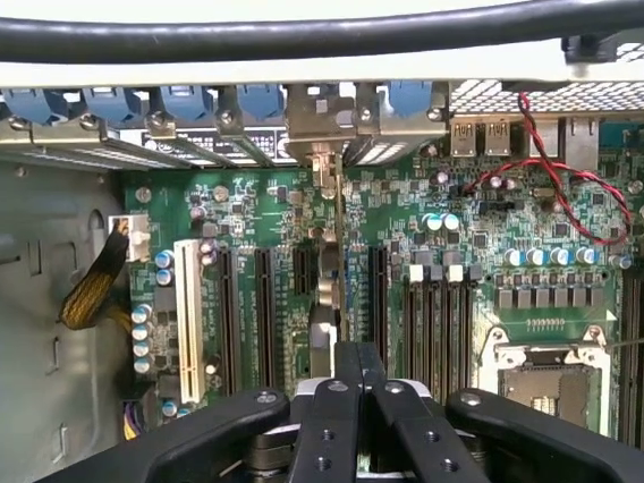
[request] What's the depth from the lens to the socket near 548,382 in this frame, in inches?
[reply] roughly 9.9 inches
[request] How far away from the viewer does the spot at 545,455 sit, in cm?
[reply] roughly 8.9 centimetres
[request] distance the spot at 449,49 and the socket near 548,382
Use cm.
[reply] roughly 22.7 centimetres
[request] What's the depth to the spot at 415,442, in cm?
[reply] roughly 8.6 centimetres
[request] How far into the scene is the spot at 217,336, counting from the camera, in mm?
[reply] roughly 245 millimetres
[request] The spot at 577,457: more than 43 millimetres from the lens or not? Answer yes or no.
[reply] yes
